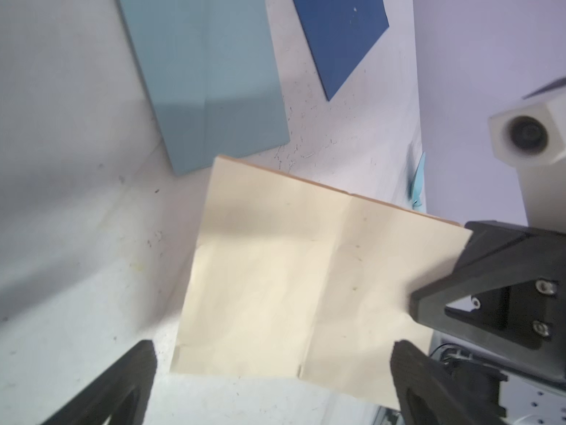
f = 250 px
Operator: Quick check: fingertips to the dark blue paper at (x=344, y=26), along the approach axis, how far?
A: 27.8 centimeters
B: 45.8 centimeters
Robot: A: 27.8 centimeters
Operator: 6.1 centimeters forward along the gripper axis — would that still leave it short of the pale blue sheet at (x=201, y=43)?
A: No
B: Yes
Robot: B: Yes
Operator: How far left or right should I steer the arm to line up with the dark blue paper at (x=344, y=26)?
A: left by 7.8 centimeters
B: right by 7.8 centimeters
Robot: B: right by 7.8 centimeters
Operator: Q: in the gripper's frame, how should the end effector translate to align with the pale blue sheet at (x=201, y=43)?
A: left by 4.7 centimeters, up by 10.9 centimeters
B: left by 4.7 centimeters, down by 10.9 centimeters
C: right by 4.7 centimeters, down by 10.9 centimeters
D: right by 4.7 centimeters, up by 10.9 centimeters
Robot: A: left by 4.7 centimeters, up by 10.9 centimeters
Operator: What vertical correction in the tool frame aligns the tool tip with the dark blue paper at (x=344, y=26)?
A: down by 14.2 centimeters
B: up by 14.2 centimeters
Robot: B: up by 14.2 centimeters
